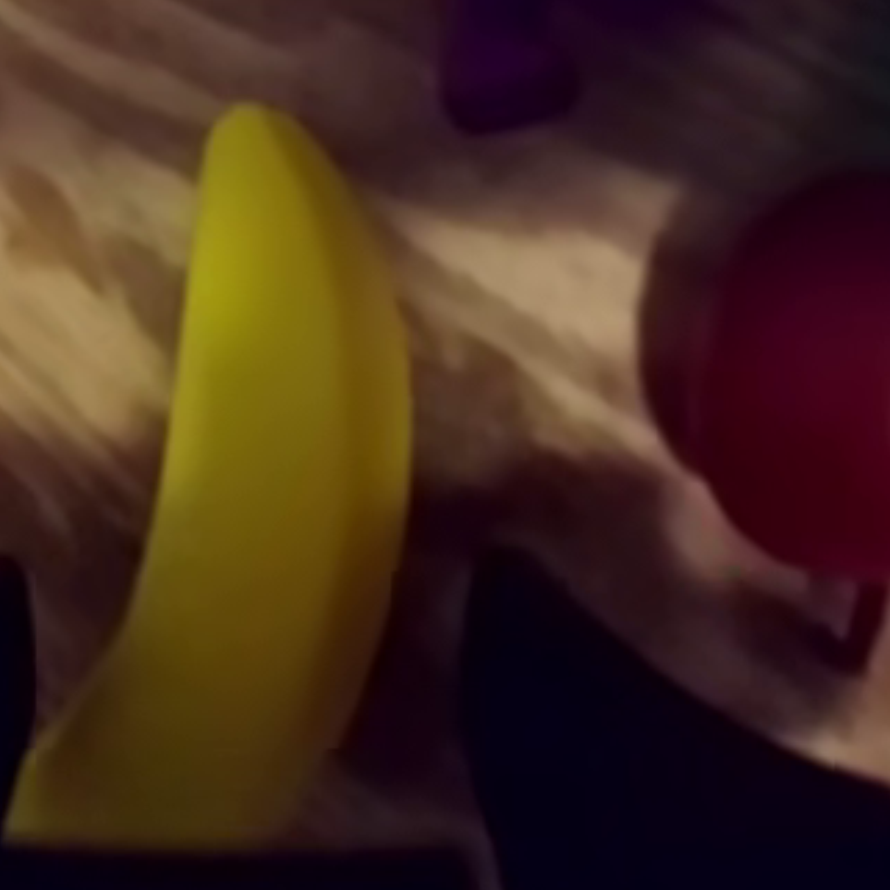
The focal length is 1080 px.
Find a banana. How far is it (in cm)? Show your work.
Position in the image: (170, 769)
Edge pixels: (163, 480), (399, 551)
Apparent size = √((399 − 163)² + (551 − 480)²) = 246 px
True size ≈ 2.8 cm
Depth = focal length × true size ÷ apparent size = 1080 × 2.8 ÷ 246 = 12.3 cm
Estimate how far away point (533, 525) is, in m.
0.146
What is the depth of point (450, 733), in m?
0.151
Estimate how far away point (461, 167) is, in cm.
14.4
